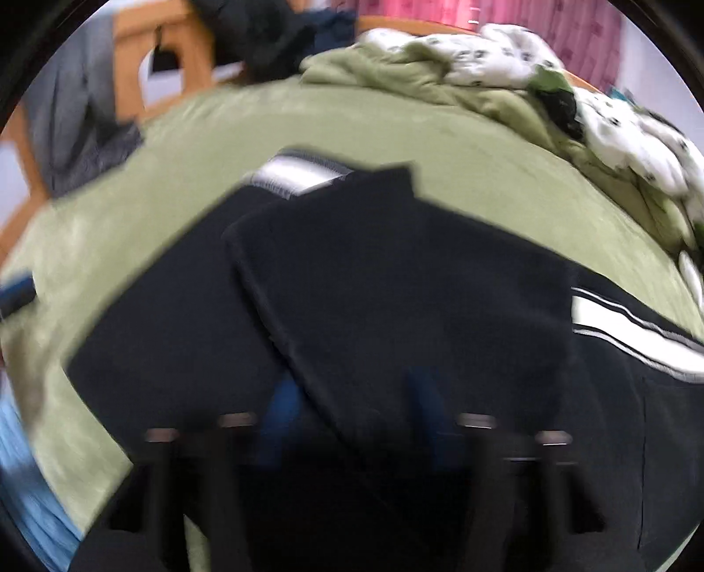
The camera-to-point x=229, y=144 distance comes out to 306mm.
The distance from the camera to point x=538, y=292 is 141mm.
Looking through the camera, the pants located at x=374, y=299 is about 127mm away.
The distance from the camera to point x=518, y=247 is 160mm.
